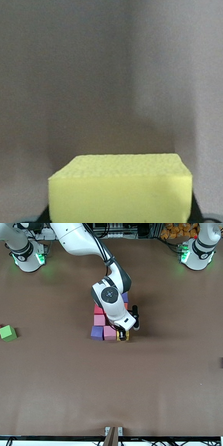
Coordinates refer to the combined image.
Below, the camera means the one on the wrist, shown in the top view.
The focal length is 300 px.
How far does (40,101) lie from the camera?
0.18 meters

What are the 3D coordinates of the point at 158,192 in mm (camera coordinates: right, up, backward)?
(20, -34, -126)

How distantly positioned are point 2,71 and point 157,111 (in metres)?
0.10

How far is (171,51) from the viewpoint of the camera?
0.18m

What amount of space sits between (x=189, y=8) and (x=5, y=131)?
0.443 feet

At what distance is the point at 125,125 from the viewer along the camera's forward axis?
181mm

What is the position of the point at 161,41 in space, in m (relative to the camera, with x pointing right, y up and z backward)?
(0.031, 0.044, -0.181)

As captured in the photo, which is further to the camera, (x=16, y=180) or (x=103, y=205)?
(x=16, y=180)

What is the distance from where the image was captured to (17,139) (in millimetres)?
183

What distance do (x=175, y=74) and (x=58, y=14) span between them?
0.08 meters

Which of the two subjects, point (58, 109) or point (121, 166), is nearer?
point (121, 166)

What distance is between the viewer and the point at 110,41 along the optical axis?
0.18 m

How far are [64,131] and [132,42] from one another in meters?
0.07

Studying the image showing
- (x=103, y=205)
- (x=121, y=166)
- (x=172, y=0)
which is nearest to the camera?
(x=103, y=205)

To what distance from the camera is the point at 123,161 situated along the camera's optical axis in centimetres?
16.3

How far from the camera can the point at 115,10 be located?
0.18m

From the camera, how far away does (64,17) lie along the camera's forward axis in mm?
182
